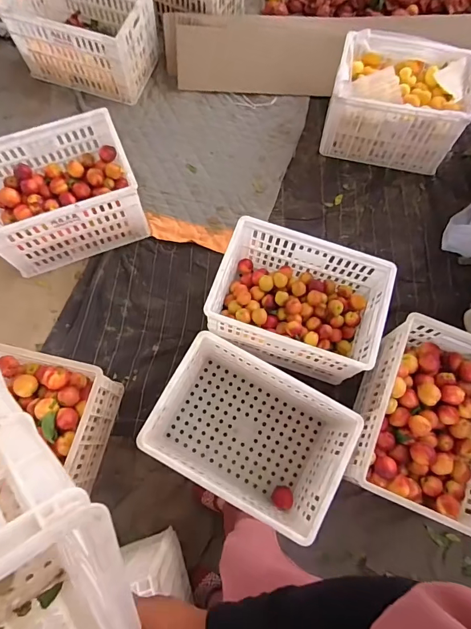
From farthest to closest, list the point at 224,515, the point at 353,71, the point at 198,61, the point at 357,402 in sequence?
the point at 198,61, the point at 353,71, the point at 357,402, the point at 224,515

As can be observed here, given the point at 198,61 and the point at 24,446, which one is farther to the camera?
the point at 198,61

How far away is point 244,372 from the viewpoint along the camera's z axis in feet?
4.439

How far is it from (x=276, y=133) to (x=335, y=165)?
0.284m

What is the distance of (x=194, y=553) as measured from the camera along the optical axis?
1193mm

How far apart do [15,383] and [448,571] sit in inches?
54.03

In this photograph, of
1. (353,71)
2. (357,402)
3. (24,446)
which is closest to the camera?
(24,446)

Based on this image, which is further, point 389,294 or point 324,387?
point 324,387

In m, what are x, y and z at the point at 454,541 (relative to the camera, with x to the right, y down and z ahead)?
(0.667, 0.691, 1.194)

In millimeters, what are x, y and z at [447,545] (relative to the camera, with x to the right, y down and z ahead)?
(644, 703, 1193)

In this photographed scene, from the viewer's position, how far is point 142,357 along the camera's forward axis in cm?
136.6

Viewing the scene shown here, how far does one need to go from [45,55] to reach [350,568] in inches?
85.02

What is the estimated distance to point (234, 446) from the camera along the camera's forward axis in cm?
129.0

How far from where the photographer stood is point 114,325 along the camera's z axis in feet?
4.604

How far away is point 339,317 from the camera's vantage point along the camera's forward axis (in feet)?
4.313

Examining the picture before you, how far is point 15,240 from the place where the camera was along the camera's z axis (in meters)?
1.244

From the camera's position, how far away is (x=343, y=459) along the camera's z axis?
3.342 ft

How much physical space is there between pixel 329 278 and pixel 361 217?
36.4 centimetres

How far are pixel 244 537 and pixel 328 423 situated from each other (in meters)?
0.523

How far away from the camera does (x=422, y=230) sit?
1526 millimetres

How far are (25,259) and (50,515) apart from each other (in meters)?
1.223

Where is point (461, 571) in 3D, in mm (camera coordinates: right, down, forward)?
(680, 775, 1185)
